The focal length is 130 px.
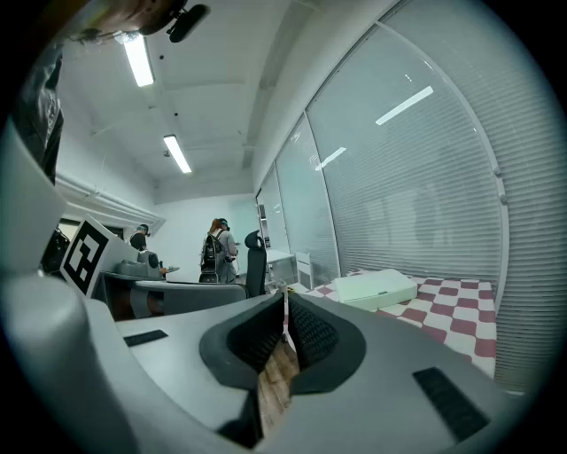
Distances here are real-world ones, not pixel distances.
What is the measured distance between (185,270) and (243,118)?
4.276m

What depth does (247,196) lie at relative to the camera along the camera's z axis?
418.2cm

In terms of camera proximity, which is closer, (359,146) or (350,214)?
(359,146)

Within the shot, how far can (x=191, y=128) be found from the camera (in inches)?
80.59

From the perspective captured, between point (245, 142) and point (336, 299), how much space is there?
3701mm

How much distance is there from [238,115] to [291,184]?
1937 millimetres

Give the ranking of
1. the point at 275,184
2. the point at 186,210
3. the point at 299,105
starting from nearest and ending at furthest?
the point at 299,105 < the point at 275,184 < the point at 186,210

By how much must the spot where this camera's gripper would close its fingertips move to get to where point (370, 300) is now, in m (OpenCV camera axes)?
(0.324, 0.216, 0.299)

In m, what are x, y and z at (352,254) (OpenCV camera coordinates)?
(0.543, 0.218, 0.997)

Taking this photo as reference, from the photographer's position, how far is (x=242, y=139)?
2863 mm

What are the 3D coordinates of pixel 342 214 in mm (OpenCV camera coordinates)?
(474, -105, 1044)

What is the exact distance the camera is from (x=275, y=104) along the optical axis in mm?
1772

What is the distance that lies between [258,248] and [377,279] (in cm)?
96.3

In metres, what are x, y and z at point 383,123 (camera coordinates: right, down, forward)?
(0.584, -0.613, 0.565)

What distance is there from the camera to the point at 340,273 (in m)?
1.118

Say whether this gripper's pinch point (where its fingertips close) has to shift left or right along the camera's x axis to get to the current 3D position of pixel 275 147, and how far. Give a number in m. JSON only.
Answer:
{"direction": "left", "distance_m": 0.155}

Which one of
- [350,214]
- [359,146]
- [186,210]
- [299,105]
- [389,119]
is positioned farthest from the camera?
[186,210]

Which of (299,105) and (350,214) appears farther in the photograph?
(299,105)

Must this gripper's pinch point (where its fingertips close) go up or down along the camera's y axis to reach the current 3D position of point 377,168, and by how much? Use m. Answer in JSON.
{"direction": "up", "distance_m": 0.410}

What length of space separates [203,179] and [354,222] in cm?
445.0

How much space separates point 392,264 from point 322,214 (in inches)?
29.82

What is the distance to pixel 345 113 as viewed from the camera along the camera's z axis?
0.782 meters

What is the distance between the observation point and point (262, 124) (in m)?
2.479

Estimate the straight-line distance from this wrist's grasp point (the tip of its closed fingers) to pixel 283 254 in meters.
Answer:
2.166

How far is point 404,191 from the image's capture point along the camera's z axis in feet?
1.855

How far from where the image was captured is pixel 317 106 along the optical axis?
1024 mm

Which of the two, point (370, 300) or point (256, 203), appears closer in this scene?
point (370, 300)
